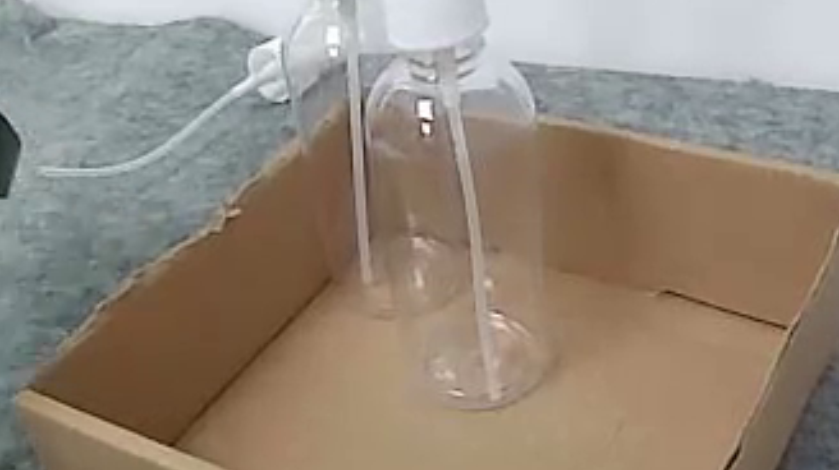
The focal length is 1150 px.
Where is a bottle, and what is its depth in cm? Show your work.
Location: (451, 106)
Edges: (369, 129), (535, 120)
Span in the image = √((535 − 369)² + (129 − 120)²) = 166 px
Actual span ≈ 5.1 cm
Depth = focal length × actual span / span in the image = 1150 × 5.1 / 166 = 35.3 cm
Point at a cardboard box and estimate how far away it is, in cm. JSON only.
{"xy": [228, 417], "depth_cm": 41.7}
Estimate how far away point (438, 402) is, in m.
0.414
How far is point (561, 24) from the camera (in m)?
0.586
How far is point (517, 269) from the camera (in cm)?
38.6
